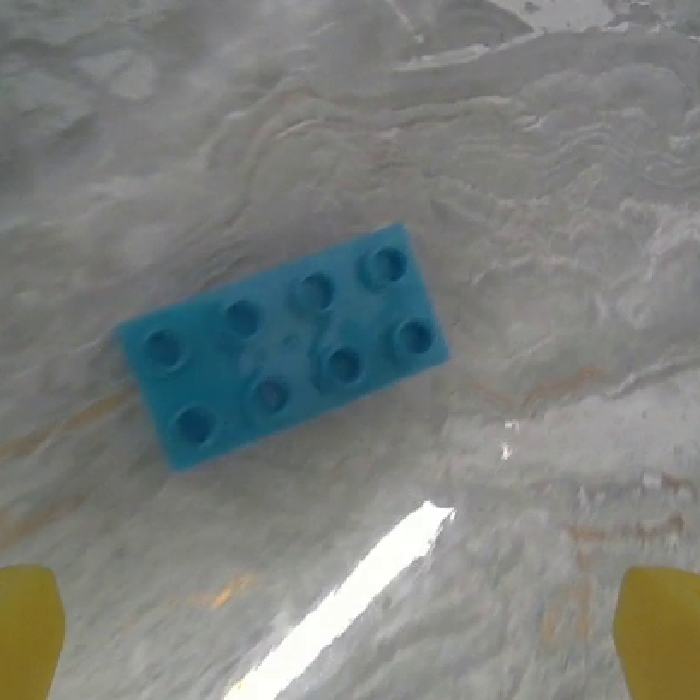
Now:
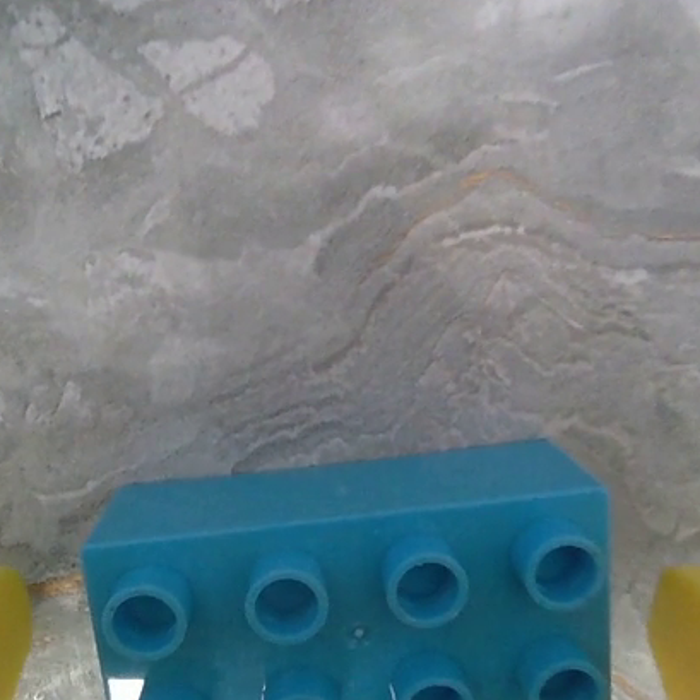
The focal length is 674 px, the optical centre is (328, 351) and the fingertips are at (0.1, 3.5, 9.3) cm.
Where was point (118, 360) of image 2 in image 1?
[104, 248]
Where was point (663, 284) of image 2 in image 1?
[409, 133]
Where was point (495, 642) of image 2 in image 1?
[367, 323]
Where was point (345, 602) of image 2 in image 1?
[277, 321]
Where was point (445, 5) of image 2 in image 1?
[242, 8]
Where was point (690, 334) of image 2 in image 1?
[435, 158]
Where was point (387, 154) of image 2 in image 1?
[231, 94]
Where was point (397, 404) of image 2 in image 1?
[281, 236]
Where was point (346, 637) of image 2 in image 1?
[283, 345]
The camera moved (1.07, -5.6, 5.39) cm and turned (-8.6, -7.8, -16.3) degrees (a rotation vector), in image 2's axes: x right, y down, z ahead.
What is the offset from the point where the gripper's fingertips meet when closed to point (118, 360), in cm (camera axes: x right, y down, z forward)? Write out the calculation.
Same point in image 1: (104, 248)
Lens distortion: small
Without the rotation = (104, 248) rotated by (8.6, 7.8, 16.3) degrees = (246, 100)
Parallax in y = 100 − 360 = -260 px
Pixels from centre = 100 − 351 = -251 px
Depth = (focal length × move down − pixels from centre × move ahead) / parallax = (674 × (-5.6) − (-251) × 5.39) / (-260) = (-3774.4 − (-1352.89)) / (-260) = -2421.51 / (-260) = 9.3 cm
Right of the camera = (x − centre x) × depth / focal length = (118 − 328) × 9.3 / 674 = -2.9 cm
Down from the camera = (y − centre y) × depth / focal length = (360 − 351) × 9.3 / 674 = 0.1 cm
From the fingertips = (right, down, depth) − fingertips = (-2.9, 0.1, 9.3) − (0.1, 3.5, 9.3) = (-3.0, -3.4, 0.0) cm
Would the fingertips close on that exact spot? no
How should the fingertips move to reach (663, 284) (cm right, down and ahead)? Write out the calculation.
Same point in image 1: (409, 133)
Lens distortion: small
Without the rotation = (409, 133) rotated by (8.6, 7.8, 16.3) degrees = (591, 55)
Parallax in y = 55 − 284 = -229 px
Pixels from centre = 55 − 351 = -296 px
Depth = (focal length × move down − pixels from centre × move ahead) / parallax = (674 × (-5.6) − (-296) × 5.39) / (-229) = (-3774.4 − (-1595.44)) / (-229) = -2178.96 / (-229) = 9.5 cm
Right of the camera = (x − centre x) × depth / focal length = (663 − 328) × 9.5 / 674 = 4.7 cm
Down from the camera = (y − centre y) × depth / focal length = (284 − 351) × 9.5 / 674 = -0.9 cm
From the fingertips = (right, down, depth) − fingertips = (4.7, -0.9, 9.5) − (0.1, 3.5, 9.3) = (4.6, -4.4, 0.2) cm
Would the fingertips close on that exact spot? no
